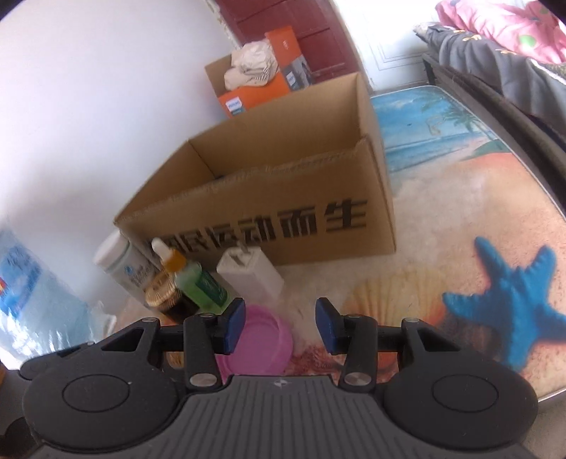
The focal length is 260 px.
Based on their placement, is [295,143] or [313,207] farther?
[295,143]

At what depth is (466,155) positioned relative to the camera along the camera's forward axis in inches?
9.76

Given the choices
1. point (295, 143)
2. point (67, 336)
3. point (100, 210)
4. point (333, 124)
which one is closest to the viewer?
point (333, 124)

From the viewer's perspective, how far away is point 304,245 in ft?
0.746

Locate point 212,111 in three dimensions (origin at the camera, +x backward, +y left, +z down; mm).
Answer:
(-1361, 392, -742)

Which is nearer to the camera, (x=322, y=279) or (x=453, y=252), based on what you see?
(x=453, y=252)

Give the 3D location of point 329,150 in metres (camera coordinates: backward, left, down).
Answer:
(-0.370, -0.071, -0.132)

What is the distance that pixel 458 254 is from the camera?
179 millimetres

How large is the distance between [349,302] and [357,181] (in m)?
0.095

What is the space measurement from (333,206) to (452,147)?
0.218m

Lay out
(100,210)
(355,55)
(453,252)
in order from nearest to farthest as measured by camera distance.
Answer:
1. (453,252)
2. (100,210)
3. (355,55)

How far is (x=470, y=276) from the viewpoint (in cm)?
16.2

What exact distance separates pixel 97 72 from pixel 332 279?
1.193m

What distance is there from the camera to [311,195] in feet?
0.596

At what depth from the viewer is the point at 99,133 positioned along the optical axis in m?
0.773

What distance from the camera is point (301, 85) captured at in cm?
124.7

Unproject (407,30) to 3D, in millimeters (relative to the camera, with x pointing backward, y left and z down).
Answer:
(-1235, -876, -1457)

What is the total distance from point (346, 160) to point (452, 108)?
1.140ft

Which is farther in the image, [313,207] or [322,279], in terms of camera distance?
[322,279]

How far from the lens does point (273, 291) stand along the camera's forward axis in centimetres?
22.9

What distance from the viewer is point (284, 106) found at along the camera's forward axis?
0.334 meters

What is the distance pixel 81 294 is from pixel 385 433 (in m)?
0.949

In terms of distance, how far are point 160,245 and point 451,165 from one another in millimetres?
312
